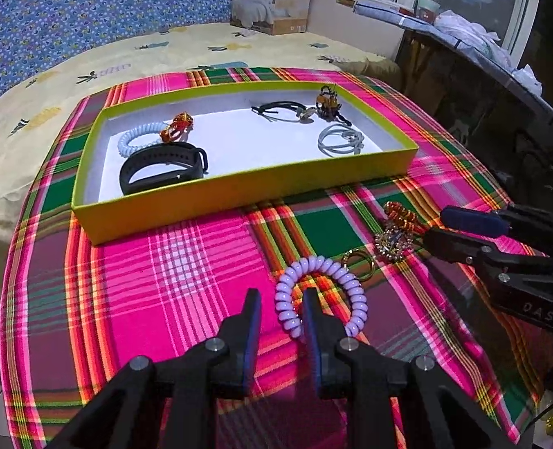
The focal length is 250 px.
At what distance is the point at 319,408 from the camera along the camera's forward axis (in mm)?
95

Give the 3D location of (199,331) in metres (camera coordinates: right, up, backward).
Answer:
(-0.039, -0.053, -0.113)

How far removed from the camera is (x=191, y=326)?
0.114 meters

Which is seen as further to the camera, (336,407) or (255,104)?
(255,104)

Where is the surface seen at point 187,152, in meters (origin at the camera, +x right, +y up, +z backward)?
(-0.066, 0.053, -0.172)

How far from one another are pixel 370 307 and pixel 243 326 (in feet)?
0.267

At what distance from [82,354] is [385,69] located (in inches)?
50.52

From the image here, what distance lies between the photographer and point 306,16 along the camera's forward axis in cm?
112.5

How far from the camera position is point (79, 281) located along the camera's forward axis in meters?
0.114

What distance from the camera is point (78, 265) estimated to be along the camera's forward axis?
0.119m

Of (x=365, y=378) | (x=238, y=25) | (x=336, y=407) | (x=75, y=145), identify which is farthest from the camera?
(x=238, y=25)

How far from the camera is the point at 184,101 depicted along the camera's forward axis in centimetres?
22.7

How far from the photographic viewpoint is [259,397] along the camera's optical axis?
9.7cm

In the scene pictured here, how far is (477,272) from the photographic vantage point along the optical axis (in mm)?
113

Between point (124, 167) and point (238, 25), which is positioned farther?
point (238, 25)

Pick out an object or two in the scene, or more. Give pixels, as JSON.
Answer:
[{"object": "lilac spiral-coil plastic bracelet", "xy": [327, 297]}, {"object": "gold key ring", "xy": [359, 264]}]

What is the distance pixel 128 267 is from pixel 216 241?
5.6 cm

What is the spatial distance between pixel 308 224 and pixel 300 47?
3.585ft
